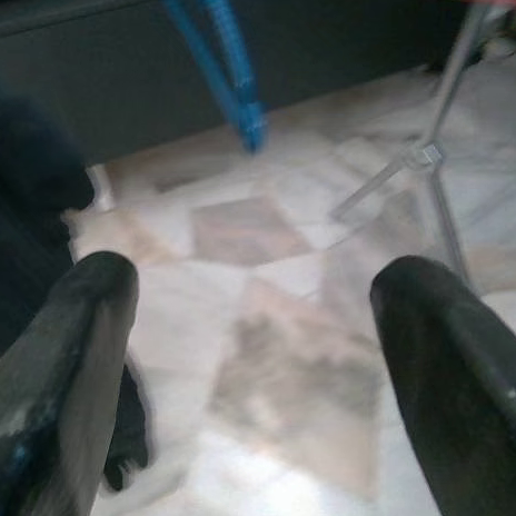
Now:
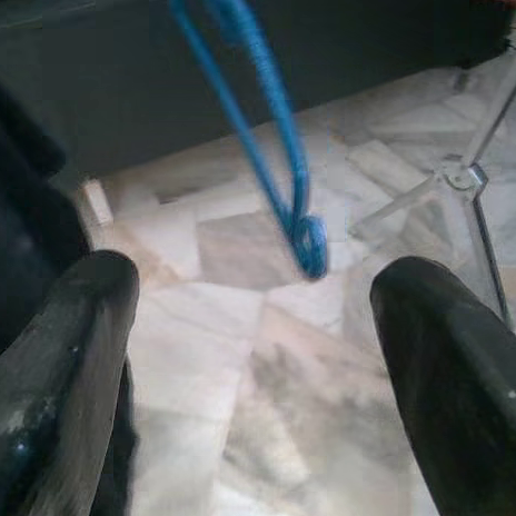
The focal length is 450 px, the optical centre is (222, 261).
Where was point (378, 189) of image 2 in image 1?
[359, 179]
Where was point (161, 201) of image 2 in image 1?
[160, 190]
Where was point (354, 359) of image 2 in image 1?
[331, 325]
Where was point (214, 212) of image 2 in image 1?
[207, 200]
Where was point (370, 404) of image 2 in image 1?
[344, 362]
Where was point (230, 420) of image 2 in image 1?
[217, 376]
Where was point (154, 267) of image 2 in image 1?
[151, 247]
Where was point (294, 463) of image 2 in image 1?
[273, 411]
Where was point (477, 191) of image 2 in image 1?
[435, 167]
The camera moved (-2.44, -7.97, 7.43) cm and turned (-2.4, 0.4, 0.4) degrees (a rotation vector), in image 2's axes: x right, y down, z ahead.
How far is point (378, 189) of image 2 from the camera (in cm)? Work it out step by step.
Match in image 1: (359, 179)
Lens distortion: small
Without the rotation = (359, 179) rotated by (2.4, -0.4, -0.4) degrees = (356, 159)
Parallax in y = 159 - 189 = -30 px
Pixels from centre = 159 - 261 = -102 px
Depth = (focal length * move down - pixels from centre * move ahead) / parallax = (450 * (-7.97) - (-102) * 7.43) / (-30) = (-3586.5 - (-757.86)) / (-30) = -2828.64 / (-30) = 94.3 cm
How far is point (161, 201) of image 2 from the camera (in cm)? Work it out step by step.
Match in image 1: (160, 190)
Lens distortion: small
Without the rotation = (160, 190) rotated by (2.4, -0.4, -0.4) degrees = (156, 171)
Parallax in y = 171 - 201 = -30 px
Pixels from centre = 171 - 261 = -90 px
Depth = (focal length * move down - pixels from centre * move ahead) / parallax = (450 * (-7.97) - (-90) * 7.43) / (-30) = (-3586.5 - (-668.7)) / (-30) = -2917.8 / (-30) = 97.3 cm
